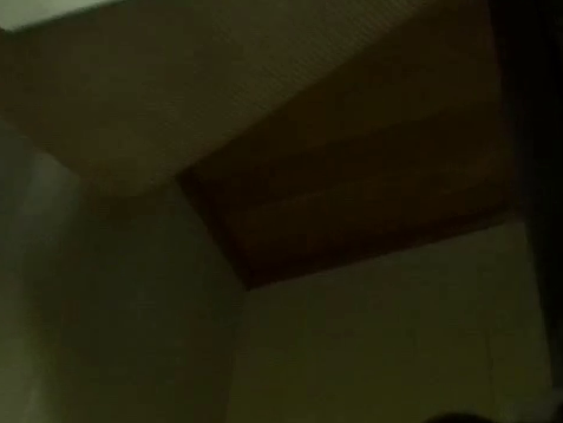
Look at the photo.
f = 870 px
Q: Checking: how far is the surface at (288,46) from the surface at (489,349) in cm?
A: 60.4 cm
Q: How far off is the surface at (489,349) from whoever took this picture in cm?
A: 93.1 cm
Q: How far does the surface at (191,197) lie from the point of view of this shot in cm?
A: 105.7 cm
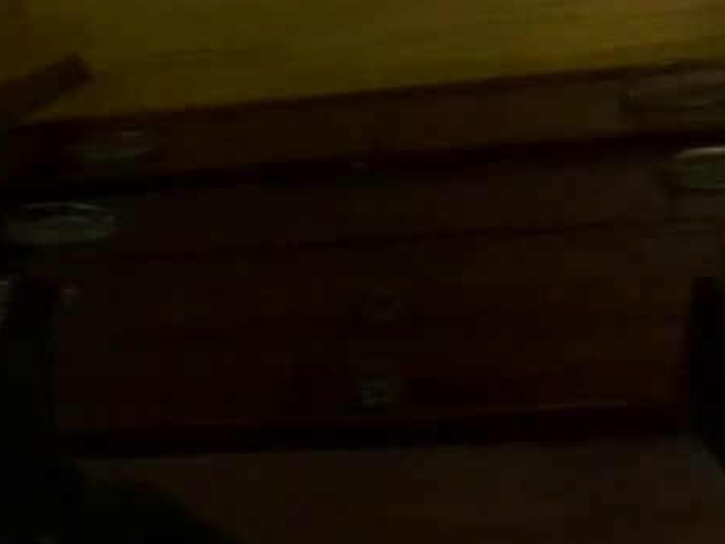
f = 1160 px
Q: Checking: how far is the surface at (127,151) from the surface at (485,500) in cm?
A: 62.8 cm
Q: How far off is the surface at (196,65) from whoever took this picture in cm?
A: 130.1 cm
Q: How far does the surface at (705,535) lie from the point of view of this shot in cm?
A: 51.8 cm
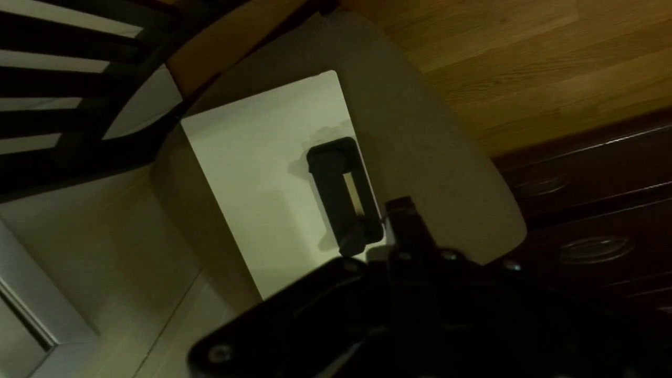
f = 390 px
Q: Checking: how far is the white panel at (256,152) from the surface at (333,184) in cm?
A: 10.0 cm
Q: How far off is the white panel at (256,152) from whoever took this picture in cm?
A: 46.1 cm
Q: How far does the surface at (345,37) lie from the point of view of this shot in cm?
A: 42.0 cm
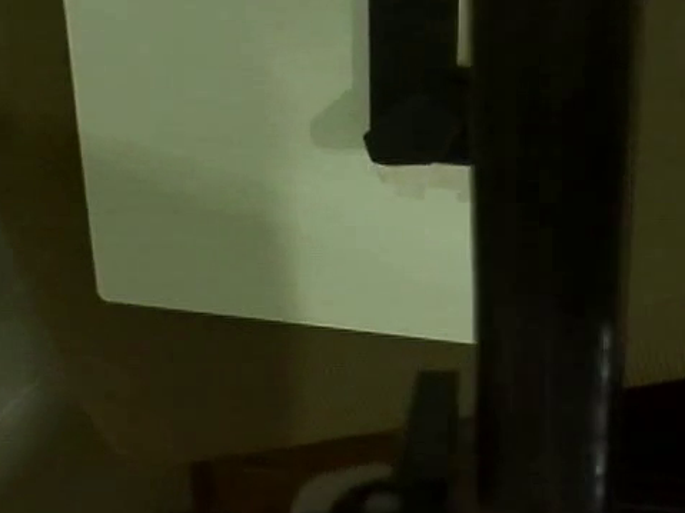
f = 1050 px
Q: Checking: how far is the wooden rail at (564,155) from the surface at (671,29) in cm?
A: 29.2 cm
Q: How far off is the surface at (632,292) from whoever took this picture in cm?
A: 44.1 cm
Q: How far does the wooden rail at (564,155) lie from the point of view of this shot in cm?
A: 13.0 cm
